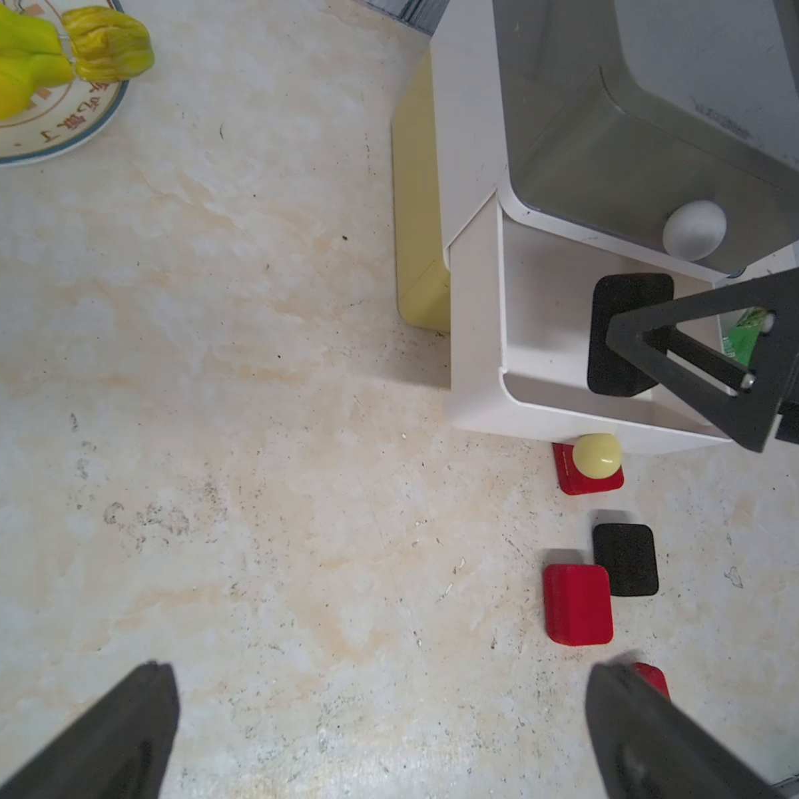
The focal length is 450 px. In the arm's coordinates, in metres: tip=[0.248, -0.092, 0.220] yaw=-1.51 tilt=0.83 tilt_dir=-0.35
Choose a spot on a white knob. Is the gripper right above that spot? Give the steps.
White knob: at (696, 223)
Where the gripper would land: (235, 598)
Offset right in the image ≈ 0.195 m
Offset up in the image ≈ 0.181 m
Image right, in the arm's axes = (cos(yaw), sin(yaw)) = (cos(-1.51), sin(-1.51)) = (0.061, -0.998)
Image up, in the arm's axes = (-sin(yaw), cos(yaw)) = (0.998, 0.061)
Move = offset right * image right + offset up * image up = 0.195 * (0.061, -0.998) + 0.181 * (0.998, 0.061) = (0.193, -0.184) m
New position = tip + move = (0.248, -0.092) + (0.193, -0.184) = (0.441, -0.276) m
Distance to move = sqrt(0.193^2 + (-0.184)^2) = 0.267 m
Lined up (within 0.02 m)? 0.267 >= 0.02, so no
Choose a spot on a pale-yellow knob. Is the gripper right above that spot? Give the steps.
Pale-yellow knob: at (599, 456)
Where the gripper would land: (235, 598)
Offset right in the image ≈ 0.202 m
Offset up in the image ≈ 0.081 m
Image right, in the arm's axes = (cos(yaw), sin(yaw)) = (cos(-1.51), sin(-1.51)) = (0.061, -0.998)
Image up, in the arm's axes = (-sin(yaw), cos(yaw)) = (0.998, 0.061)
Move = offset right * image right + offset up * image up = 0.202 * (0.061, -0.998) + 0.081 * (0.998, 0.061) = (0.093, -0.197) m
New position = tip + move = (0.248, -0.092) + (0.093, -0.197) = (0.341, -0.289) m
Distance to move = sqrt(0.093^2 + (-0.197)^2) = 0.218 m
Lined up (within 0.02 m)? 0.218 >= 0.02, so no
